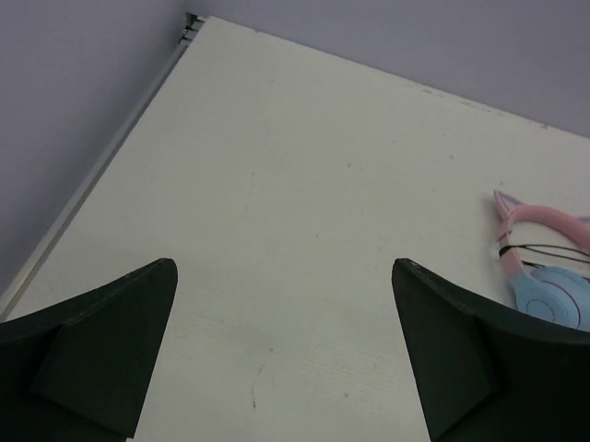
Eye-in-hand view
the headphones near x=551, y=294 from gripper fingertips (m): 0.388
